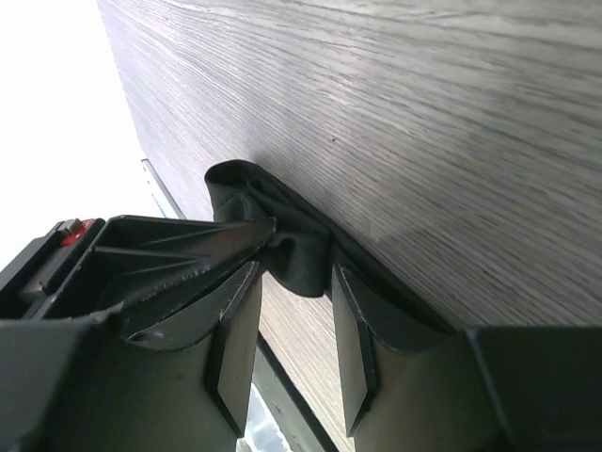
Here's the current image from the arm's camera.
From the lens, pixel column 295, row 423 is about 34.8 centimetres away.
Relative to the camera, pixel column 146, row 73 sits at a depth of 38.7 centimetres.
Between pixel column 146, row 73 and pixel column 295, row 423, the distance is 38.5 centimetres.
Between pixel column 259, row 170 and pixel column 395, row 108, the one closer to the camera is pixel column 395, row 108.
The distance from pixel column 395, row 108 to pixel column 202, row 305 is 7.6 centimetres.
